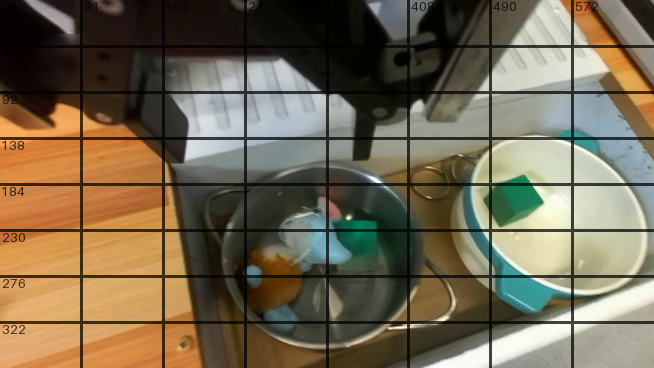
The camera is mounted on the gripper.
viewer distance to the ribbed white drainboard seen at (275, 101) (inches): 9.6
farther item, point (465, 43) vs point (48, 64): point (48, 64)
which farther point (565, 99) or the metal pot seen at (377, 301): point (565, 99)
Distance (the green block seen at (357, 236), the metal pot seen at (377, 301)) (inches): 1.9
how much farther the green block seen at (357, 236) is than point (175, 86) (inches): 1.7
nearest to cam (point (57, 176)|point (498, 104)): point (57, 176)
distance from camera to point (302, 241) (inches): 10.6
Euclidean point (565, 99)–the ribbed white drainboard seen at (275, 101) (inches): 9.5
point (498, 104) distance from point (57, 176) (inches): 11.6
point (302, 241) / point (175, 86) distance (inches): 5.3
